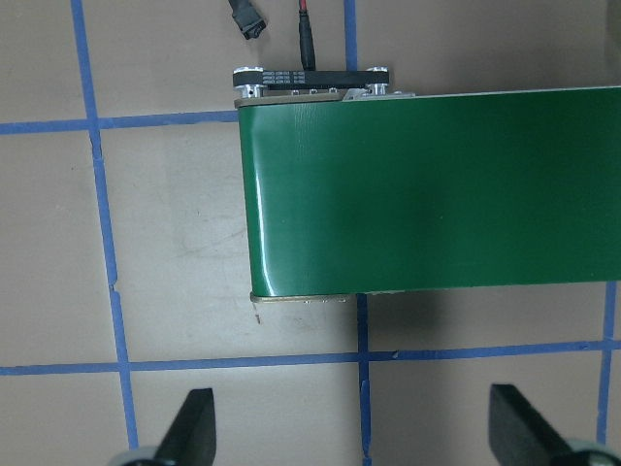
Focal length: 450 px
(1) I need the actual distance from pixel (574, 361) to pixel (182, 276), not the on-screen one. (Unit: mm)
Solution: roughly 395 millimetres
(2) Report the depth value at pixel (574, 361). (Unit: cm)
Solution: It's roughly 44.5 centimetres from the lens.
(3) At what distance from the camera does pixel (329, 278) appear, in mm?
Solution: About 358 millimetres from the camera.
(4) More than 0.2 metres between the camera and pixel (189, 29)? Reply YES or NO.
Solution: YES
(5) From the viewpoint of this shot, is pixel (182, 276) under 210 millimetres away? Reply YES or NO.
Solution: NO
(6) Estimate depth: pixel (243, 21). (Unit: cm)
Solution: Estimated at 38.1 centimetres.
